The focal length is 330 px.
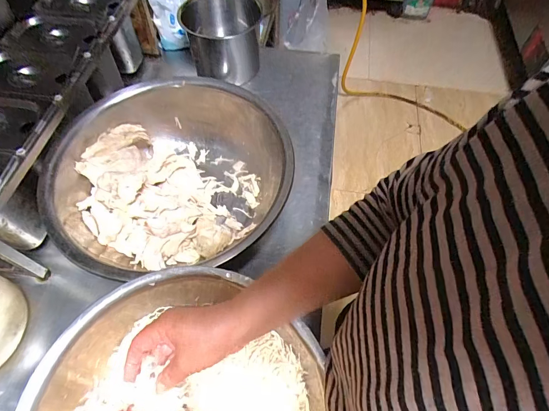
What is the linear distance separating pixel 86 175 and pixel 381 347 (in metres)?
0.53

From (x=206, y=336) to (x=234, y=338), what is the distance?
26 millimetres

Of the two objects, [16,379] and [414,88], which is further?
[414,88]

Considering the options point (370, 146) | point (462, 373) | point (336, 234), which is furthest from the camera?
point (370, 146)

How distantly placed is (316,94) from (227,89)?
0.25 metres

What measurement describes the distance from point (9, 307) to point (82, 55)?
42.0cm

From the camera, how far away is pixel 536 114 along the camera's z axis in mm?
196

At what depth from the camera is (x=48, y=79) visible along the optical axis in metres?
0.56

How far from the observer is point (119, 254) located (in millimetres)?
539

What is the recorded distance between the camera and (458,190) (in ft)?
0.77

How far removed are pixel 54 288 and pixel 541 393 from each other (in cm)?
63.1

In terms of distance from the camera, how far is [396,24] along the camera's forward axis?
7.467ft

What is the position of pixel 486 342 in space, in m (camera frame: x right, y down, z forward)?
(0.113, 0.073, 0.178)

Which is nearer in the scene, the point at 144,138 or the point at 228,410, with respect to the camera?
the point at 228,410

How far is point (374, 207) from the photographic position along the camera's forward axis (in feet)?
1.18

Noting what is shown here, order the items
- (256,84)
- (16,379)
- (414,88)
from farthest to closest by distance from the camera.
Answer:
(414,88), (256,84), (16,379)

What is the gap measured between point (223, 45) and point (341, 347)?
1.998 ft

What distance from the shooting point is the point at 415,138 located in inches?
72.08

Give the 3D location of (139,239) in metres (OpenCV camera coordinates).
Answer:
(-0.214, 0.055, 0.532)

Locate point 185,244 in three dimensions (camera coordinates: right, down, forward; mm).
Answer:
(-148, 64, 555)

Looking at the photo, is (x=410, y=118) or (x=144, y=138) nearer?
(x=144, y=138)

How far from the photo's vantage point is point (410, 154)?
1.84m

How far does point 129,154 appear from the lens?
0.58 metres
